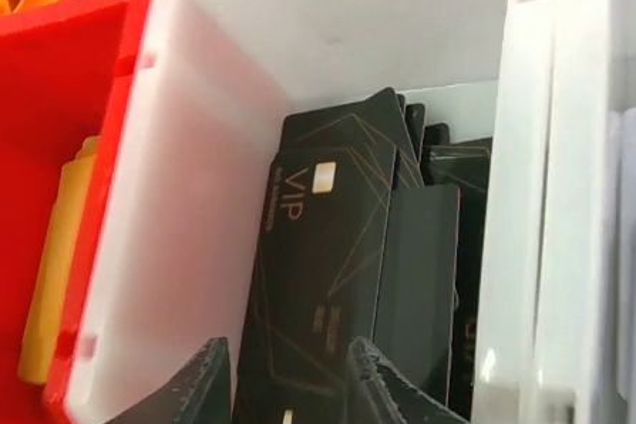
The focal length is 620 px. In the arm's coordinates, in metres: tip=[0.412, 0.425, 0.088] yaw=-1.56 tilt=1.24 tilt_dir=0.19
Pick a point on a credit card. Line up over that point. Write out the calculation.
Credit card: at (316, 279)
Where the gripper would land: (368, 381)
Error right in the image ~ -0.018 m
Error up in the image ~ 0.036 m
Image right, in the arm's axes = (cos(yaw), sin(yaw)) = (cos(-1.56), sin(-1.56)) = (0.011, -1.000)
Image up, in the arm's axes = (-sin(yaw), cos(yaw)) = (1.000, 0.011)
Move = error right * image right + error up * image up = -0.018 * (0.011, -1.000) + 0.036 * (1.000, 0.011) = (0.036, 0.018) m
New position = tip + move = (0.412, 0.425) + (0.036, 0.018) = (0.448, 0.443) m
Distance to move = sqrt(0.036**2 + 0.018**2) = 0.040 m
Lined up to begin with (within 0.02 m)? 0.040 >= 0.02, so no
